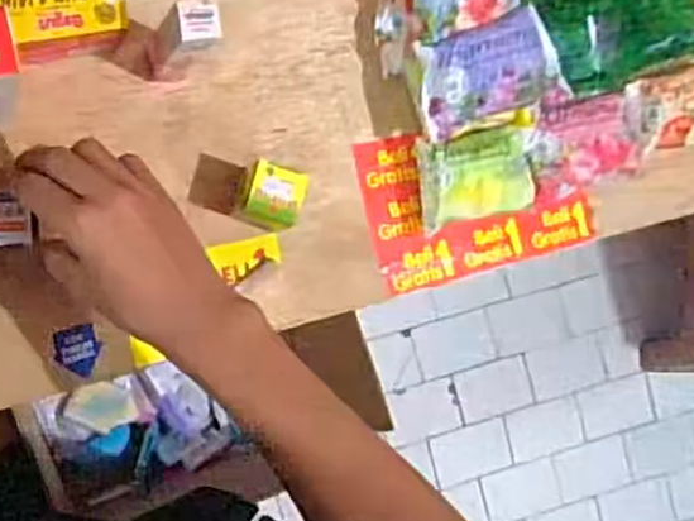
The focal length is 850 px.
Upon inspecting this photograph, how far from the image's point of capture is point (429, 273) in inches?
25.60

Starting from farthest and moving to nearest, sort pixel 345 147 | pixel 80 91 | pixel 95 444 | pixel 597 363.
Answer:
pixel 597 363, pixel 95 444, pixel 345 147, pixel 80 91

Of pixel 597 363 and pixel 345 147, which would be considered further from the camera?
pixel 597 363

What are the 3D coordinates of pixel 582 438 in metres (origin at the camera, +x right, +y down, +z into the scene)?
(0.400, 0.319, 1.626)

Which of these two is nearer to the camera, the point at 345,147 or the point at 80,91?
the point at 80,91

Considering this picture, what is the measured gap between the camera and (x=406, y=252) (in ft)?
2.11

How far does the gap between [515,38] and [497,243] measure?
0.485 feet

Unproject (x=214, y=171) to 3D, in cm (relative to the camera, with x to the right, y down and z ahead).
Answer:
(-9.6, -6.2, 58.7)

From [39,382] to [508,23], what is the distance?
0.41 meters

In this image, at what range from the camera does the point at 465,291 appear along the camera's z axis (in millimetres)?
1531

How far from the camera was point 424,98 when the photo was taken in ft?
2.01

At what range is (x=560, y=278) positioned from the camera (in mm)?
1598

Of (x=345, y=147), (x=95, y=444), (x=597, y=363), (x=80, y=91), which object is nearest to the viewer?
(x=80, y=91)

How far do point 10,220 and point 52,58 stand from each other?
0.13 meters

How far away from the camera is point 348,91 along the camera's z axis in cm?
63.7

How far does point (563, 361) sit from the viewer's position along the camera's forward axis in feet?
5.29

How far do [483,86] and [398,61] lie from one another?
62 mm

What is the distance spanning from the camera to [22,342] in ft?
1.76

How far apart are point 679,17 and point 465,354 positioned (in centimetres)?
90.8

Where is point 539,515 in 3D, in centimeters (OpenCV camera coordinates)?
(31.9, 44.9, 157.9)

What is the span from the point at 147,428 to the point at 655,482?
954 millimetres

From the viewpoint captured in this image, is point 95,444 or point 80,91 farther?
point 95,444

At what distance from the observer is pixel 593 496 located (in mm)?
1624
